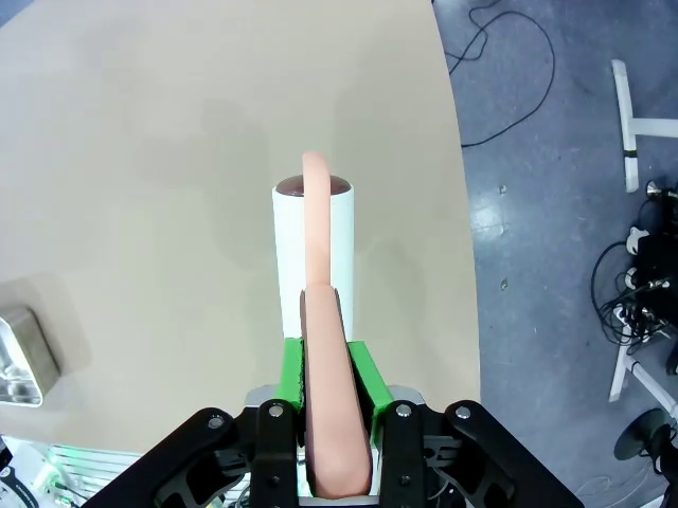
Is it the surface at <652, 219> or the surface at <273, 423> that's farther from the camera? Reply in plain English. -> Probably the surface at <652, 219>.
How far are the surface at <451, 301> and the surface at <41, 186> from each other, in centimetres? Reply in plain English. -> Around 45.1 cm, point to point.
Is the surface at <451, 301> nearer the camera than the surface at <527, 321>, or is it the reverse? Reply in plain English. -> The surface at <451, 301> is closer to the camera.
